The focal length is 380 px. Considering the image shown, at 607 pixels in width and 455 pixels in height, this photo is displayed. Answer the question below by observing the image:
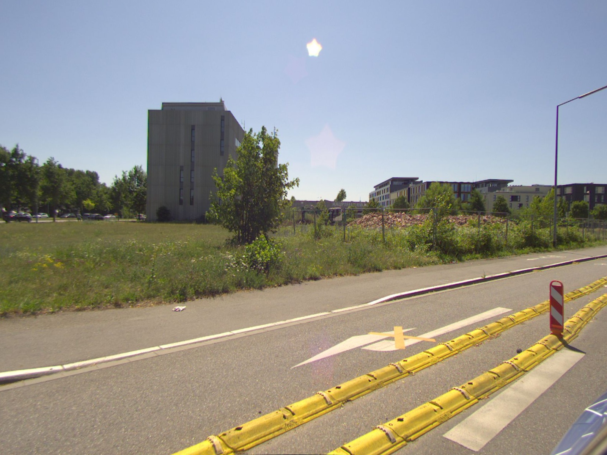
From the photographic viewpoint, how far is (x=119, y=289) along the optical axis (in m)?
6.76

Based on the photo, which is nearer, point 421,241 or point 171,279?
point 171,279

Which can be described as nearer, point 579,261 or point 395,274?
point 395,274

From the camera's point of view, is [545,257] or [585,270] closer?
[585,270]

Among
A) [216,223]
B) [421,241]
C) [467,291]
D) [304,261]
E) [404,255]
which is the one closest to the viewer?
[467,291]

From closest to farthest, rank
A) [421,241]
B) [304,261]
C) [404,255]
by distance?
[304,261], [404,255], [421,241]

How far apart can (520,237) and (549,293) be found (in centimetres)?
1340

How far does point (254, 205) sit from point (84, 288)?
10.2 meters

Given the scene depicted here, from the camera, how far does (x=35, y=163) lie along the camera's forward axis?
5200cm

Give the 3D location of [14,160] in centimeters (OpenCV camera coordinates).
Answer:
(-4100, -915, 5232)

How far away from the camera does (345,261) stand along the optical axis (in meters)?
10.5

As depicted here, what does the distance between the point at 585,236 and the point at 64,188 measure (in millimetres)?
67753

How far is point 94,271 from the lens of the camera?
28.5 ft

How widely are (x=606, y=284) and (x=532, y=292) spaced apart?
3051 millimetres

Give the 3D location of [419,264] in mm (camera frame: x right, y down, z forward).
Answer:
(3817, 1160, 12520)

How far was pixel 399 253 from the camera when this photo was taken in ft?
43.0

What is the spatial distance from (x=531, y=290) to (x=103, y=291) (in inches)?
358

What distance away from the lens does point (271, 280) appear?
27.8 ft

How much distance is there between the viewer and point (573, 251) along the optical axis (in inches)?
824

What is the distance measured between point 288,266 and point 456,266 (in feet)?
22.0

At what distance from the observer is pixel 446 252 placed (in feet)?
48.5

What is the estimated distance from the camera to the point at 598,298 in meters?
7.72

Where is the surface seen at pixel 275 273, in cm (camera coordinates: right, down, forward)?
(-66, 102, 867)
